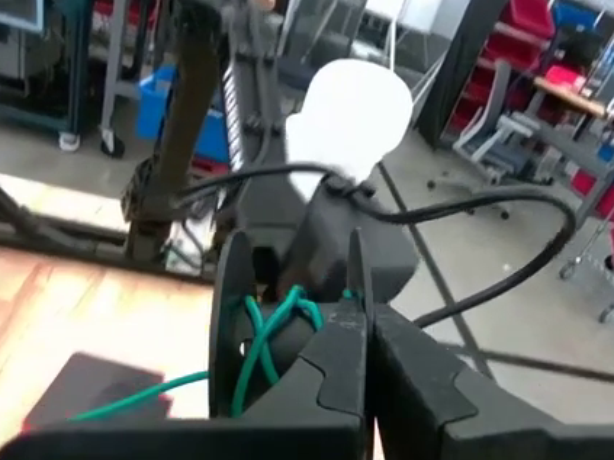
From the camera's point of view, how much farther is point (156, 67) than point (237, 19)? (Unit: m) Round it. 2.5 m
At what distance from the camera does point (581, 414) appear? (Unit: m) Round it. 1.9 m
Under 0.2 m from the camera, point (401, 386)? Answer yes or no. yes
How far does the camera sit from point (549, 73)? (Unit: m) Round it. 3.7 m
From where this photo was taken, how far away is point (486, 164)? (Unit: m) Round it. 3.5 m
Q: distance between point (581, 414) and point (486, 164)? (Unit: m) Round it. 2.0 m
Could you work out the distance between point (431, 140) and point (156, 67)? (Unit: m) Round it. 2.7 m
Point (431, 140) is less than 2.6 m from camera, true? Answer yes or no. no
